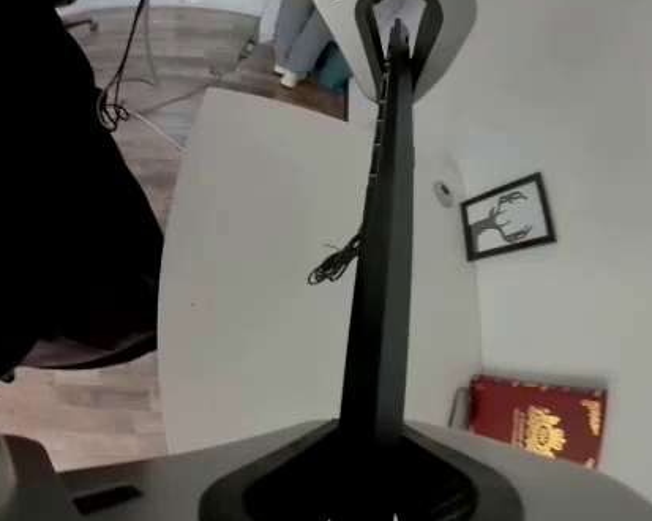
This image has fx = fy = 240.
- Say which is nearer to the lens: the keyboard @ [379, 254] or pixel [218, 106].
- The keyboard @ [379, 254].
